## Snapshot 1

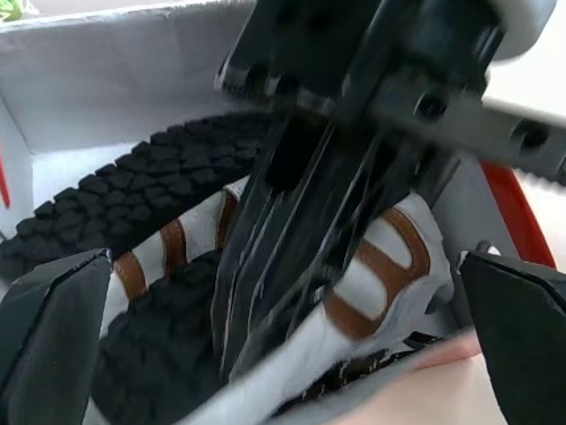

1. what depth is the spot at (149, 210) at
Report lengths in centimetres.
Roughly 19.9 cm
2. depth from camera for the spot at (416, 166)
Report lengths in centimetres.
Roughly 13.1 cm
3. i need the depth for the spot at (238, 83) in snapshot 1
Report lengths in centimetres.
Roughly 12.1 cm
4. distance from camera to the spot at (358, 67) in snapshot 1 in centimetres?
Roughly 10.8 cm
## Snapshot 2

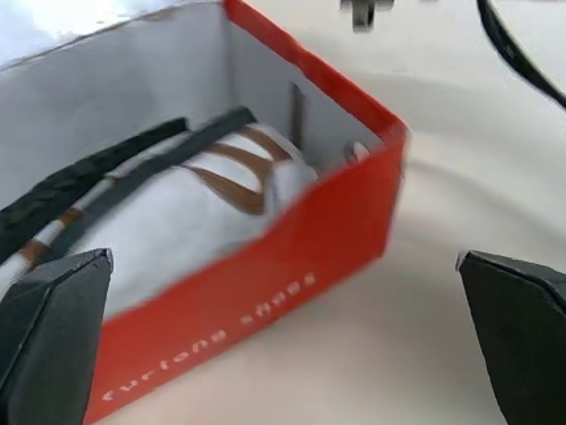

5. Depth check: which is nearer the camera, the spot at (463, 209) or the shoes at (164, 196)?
The shoes at (164, 196)
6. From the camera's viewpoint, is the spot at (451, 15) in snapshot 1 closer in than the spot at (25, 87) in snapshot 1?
Yep
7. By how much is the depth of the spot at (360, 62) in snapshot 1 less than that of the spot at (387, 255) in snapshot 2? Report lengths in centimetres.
15.5 cm
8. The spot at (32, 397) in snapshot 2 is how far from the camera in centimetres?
Roughly 6.1 cm
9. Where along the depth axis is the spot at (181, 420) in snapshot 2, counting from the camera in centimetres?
Roughly 20.6 cm
